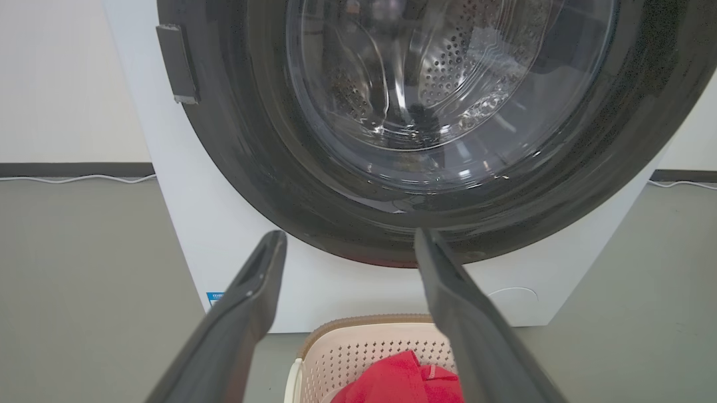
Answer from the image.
The range offset of the basket at pixel (357, 360) beyond pixel (368, 62) is 12.9 cm.
The range offset of pixel (537, 209) beyond pixel (378, 10) is 7.1 cm.
The range offset of pixel (614, 389) beyond pixel (500, 54) is 19.6 cm.
Pixel (684, 90) appears at a camera distance of 32.1 cm.
The range from the camera to pixel (257, 215) is 44.2 cm.
The segment joining pixel (537, 209) and pixel (378, 10) has a length of 29.7 cm.
